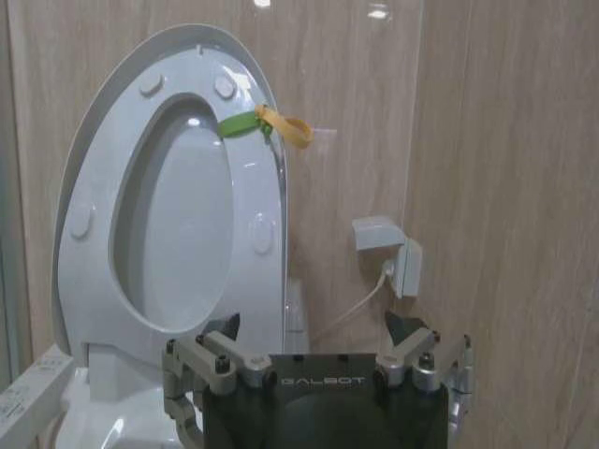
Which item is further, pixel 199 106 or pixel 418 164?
pixel 418 164

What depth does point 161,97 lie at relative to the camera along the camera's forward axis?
1.706 feet

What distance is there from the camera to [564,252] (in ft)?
1.041

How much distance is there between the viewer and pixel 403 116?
79.2 centimetres

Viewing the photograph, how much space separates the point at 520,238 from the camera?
0.383 m

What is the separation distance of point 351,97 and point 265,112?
0.377 metres

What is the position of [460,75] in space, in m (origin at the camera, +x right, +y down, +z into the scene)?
(0.296, -0.218, 0.566)

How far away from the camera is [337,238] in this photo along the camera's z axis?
2.767ft

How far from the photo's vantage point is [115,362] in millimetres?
532

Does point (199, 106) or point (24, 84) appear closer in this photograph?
point (199, 106)

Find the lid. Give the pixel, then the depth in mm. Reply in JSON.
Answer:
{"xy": [179, 187], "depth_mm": 554}

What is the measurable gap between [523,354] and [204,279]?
490mm

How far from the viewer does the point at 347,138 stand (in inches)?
31.68

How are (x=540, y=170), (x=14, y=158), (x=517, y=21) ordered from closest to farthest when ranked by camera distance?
(x=540, y=170) → (x=517, y=21) → (x=14, y=158)

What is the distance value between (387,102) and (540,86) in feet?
1.450

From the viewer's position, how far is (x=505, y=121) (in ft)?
1.407

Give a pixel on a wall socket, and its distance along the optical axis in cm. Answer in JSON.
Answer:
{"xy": [409, 268], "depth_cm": 68.7}

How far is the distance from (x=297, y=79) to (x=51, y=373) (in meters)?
0.706

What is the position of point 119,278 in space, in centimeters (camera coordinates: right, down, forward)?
(-30.5, 6.1, 50.0)
